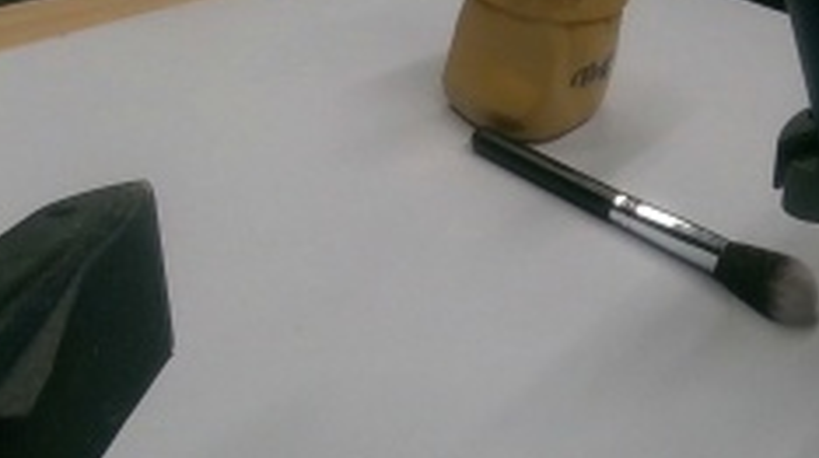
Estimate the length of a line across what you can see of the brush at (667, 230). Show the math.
Actual span ~ 15.2 cm
Opposite edges: (472, 133), (817, 305)
Span in pixels = sqrt((817 - 472)**2 + (305 - 133)**2) = 385 px
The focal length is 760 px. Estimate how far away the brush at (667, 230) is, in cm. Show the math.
Depth = focal length * actual span / span in pixels = 760 * 15.2 / 385 = 30.0 cm
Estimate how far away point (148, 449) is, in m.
0.202
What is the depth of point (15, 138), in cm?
31.1
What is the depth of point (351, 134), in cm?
34.2
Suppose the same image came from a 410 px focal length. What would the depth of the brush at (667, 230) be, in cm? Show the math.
Depth = focal length * actual span / span in pixels = 410 * 15.2 / 385 = 16.2 cm
